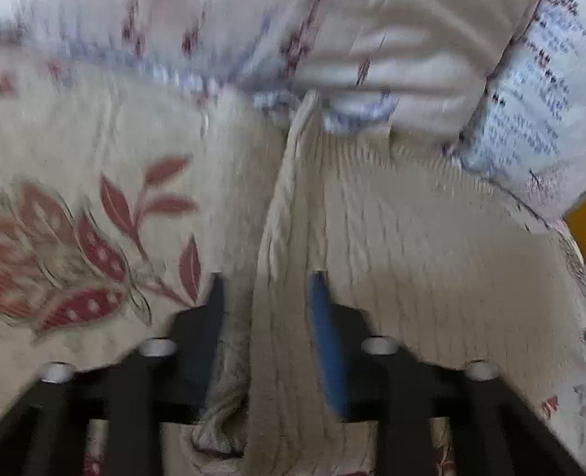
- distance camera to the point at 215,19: 16.2 cm.
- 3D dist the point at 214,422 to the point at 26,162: 14.5 cm.
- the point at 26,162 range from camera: 12.7 cm.
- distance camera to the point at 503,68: 30.2 cm.
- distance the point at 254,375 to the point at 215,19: 18.3 cm.
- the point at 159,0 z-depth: 14.3 cm.
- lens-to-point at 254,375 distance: 12.1 cm.
